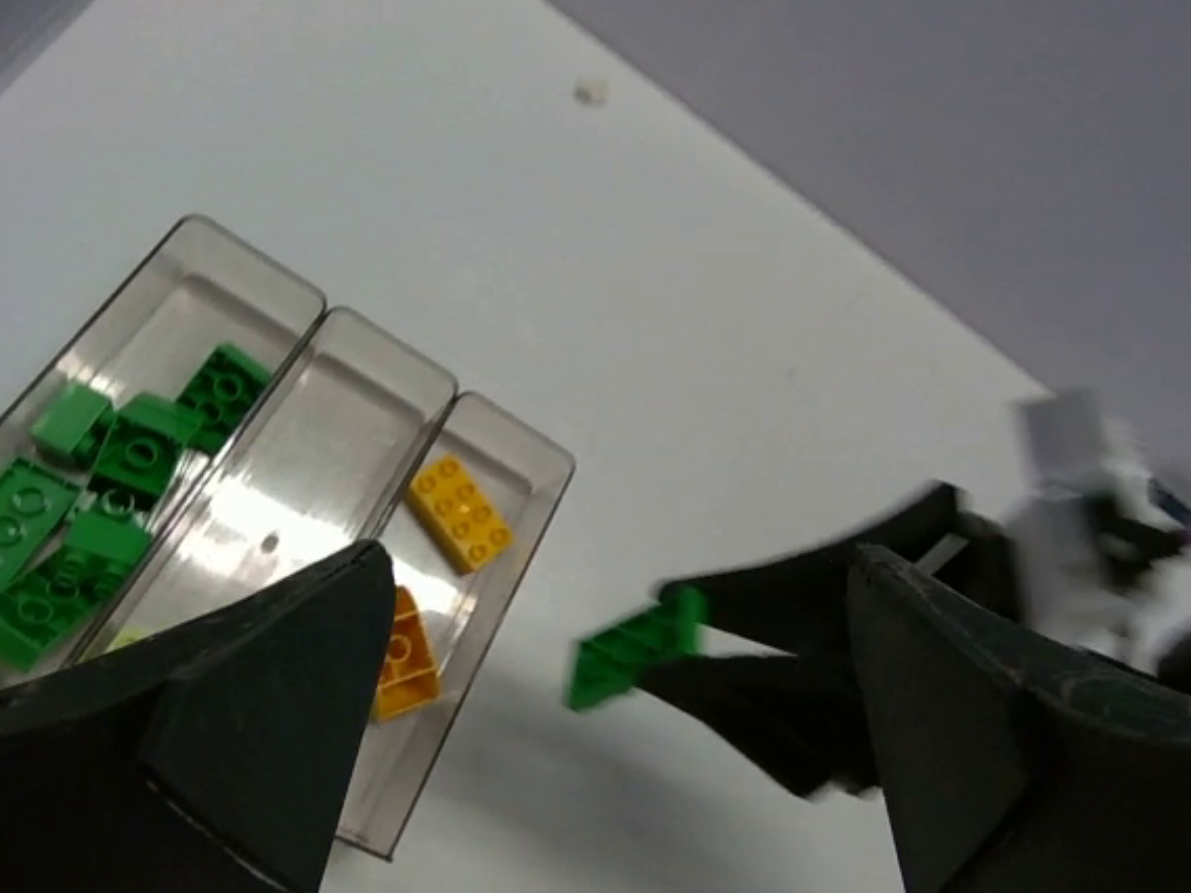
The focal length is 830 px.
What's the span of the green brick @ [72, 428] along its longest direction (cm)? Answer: about 4 centimeters
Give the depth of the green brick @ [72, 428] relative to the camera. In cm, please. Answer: about 37 centimeters
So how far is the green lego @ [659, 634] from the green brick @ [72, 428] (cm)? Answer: about 29 centimeters
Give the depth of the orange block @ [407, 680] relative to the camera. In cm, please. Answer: about 42 centimeters
